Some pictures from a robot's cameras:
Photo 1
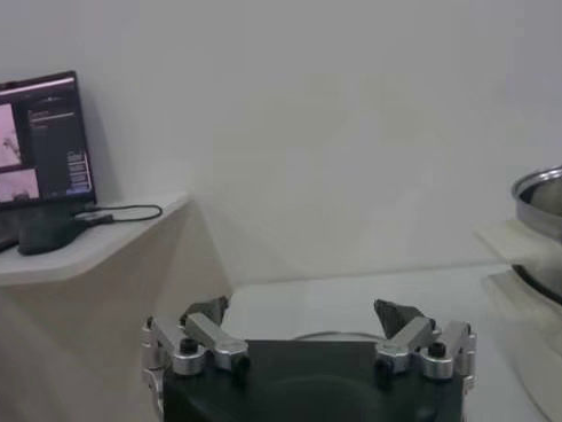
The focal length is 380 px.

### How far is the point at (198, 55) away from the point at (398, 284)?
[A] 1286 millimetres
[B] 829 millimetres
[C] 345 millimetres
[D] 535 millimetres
D

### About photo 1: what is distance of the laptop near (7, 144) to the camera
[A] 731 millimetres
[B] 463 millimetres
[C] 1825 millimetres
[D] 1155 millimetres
A

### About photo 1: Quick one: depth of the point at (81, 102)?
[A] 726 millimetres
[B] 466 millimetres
A

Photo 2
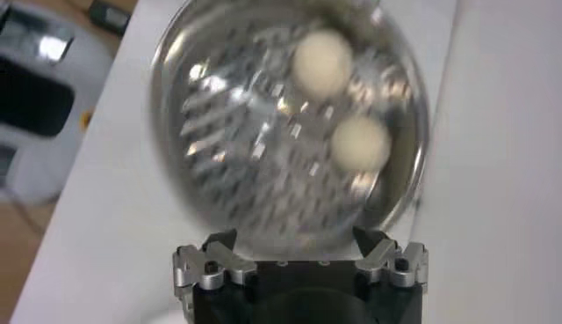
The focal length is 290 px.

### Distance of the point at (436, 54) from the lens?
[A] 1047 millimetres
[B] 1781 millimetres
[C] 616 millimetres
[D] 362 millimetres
C

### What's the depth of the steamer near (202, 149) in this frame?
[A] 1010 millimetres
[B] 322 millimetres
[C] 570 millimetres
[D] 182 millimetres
B

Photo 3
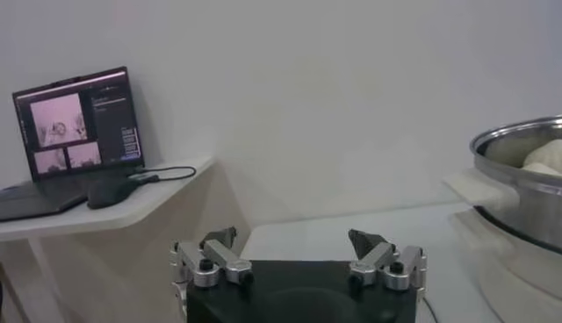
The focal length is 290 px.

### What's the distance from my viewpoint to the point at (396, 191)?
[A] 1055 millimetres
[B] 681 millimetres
B

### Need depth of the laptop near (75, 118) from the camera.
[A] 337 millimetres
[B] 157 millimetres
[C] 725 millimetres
C

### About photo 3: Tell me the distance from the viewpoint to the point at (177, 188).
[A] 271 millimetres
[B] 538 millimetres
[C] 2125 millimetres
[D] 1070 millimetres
B

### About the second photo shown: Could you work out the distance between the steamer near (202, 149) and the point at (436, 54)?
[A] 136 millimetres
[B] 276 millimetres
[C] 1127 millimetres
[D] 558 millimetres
D

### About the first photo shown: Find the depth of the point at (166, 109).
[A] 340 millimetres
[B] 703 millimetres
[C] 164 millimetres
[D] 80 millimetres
B

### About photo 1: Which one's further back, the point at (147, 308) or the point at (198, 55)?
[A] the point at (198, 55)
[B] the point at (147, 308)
B

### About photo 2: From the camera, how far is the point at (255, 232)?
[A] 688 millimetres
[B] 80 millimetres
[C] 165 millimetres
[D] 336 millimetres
D

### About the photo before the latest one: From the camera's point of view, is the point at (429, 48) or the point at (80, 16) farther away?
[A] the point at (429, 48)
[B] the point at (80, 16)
B

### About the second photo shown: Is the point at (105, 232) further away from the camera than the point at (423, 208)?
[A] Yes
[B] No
B

